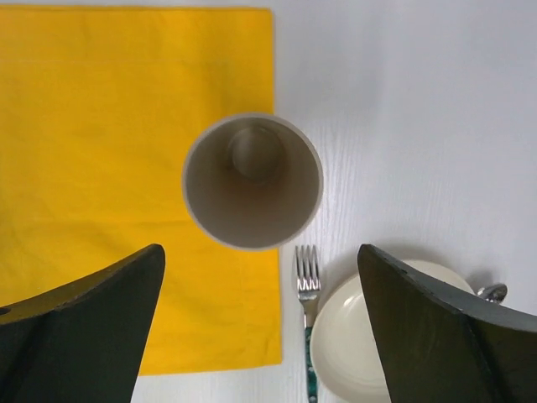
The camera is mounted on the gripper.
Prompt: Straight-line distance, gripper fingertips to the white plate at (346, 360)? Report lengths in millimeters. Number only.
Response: 322

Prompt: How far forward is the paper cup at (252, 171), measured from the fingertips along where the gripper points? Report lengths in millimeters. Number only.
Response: 156

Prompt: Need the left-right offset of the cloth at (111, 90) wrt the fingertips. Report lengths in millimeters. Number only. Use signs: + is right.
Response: -140

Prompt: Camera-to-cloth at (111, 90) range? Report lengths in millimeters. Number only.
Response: 298

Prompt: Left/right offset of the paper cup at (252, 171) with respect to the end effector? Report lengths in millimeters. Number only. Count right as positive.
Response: -11

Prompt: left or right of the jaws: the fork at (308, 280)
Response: right

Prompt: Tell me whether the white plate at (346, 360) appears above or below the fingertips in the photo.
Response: below

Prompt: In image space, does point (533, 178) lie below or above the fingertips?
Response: above

